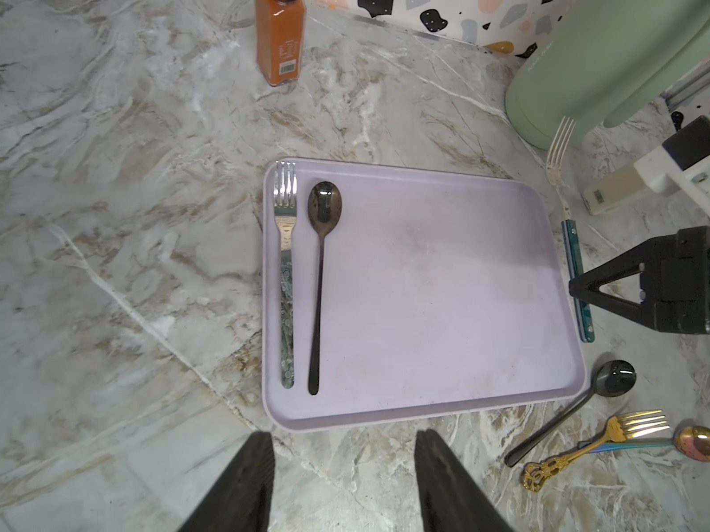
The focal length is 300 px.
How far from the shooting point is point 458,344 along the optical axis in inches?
13.09

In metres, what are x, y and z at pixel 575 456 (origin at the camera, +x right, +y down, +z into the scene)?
(0.247, 0.201, 0.335)

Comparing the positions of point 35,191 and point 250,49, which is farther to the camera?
point 250,49

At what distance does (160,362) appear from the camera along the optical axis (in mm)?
255

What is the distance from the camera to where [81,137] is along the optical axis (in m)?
0.288

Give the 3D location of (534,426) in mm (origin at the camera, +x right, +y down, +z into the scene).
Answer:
(202, 170, 336)

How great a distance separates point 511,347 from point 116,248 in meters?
0.425

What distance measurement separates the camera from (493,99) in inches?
18.46

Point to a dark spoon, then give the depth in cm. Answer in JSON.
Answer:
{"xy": [319, 285], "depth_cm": 30.6}

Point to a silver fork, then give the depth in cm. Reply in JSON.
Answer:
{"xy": [285, 276], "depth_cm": 29.6}

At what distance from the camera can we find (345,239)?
0.330 m

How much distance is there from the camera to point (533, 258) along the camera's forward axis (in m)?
0.397

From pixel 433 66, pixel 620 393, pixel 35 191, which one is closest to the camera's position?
pixel 35 191

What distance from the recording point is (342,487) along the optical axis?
0.874 feet

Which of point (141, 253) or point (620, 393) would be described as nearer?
point (141, 253)

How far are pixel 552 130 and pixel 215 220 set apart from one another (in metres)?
0.465

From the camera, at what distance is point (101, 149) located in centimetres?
29.0

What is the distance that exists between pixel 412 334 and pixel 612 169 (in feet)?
1.501

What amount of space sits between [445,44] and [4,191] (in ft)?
1.847
